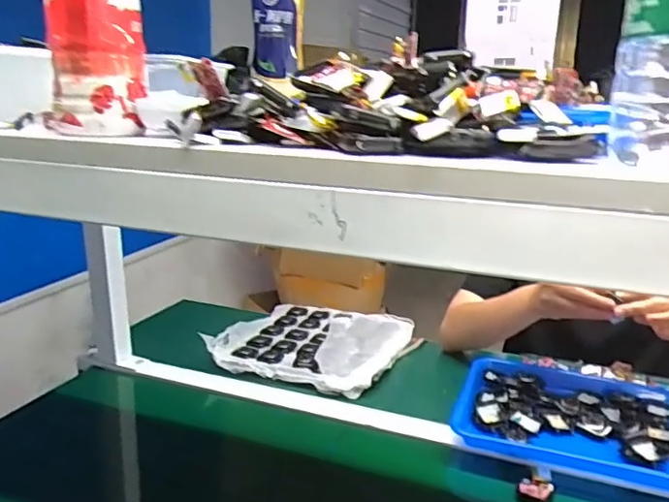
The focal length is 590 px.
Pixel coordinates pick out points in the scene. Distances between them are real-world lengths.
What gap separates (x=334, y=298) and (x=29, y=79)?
1.631m

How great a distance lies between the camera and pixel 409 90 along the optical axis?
36.4 cm

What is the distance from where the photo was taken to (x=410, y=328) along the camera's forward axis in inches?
42.97

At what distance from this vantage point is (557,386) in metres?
0.873

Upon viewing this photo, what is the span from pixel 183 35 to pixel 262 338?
1085 millimetres

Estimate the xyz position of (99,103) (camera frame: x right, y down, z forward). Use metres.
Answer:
(-0.157, -0.099, 0.394)

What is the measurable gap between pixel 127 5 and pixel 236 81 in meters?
0.227

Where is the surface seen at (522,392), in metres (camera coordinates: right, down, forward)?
(0.271, 0.205, 0.849)

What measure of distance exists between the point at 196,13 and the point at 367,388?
133.6cm

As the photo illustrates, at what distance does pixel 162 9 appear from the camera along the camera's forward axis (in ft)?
5.192

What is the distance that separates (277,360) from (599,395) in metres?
0.491

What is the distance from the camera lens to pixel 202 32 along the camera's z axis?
184.8 centimetres

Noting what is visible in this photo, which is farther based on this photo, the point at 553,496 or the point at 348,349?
the point at 348,349

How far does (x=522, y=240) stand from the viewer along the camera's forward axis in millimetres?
315

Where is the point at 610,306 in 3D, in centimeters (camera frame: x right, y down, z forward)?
(35.1, 7.1, 74.7)

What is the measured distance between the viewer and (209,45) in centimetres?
187.1

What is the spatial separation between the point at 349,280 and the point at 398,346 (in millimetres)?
1097

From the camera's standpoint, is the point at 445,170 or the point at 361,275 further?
the point at 361,275

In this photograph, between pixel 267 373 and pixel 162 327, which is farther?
pixel 162 327

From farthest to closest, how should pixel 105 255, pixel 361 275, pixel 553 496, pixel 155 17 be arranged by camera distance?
pixel 361 275
pixel 155 17
pixel 105 255
pixel 553 496

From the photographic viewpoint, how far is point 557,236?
1.008 feet

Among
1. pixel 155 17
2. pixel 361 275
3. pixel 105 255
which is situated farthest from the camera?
pixel 361 275

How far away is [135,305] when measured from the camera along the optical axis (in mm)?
2094
